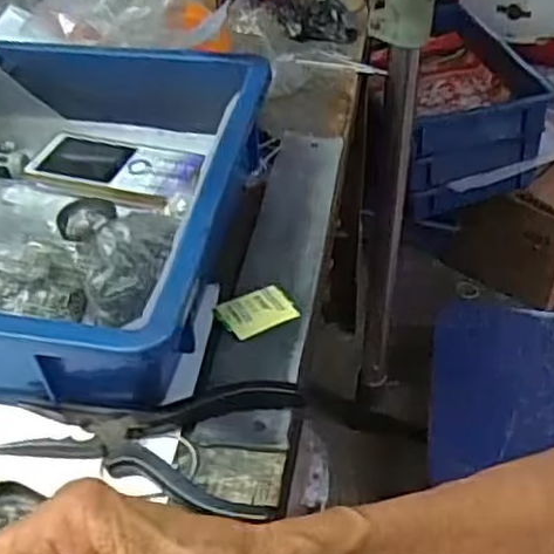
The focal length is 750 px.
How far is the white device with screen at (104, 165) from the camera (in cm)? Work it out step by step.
Opposite edges: (36, 155), (197, 182)
Real span: about 11.9 cm
Span in the image = sqrt((197 - 36)^2 + (182 - 155)^2) = 163 px
Depth = focal length * real span / span in the image = 750 * 11.9 / 163 = 54.8 cm
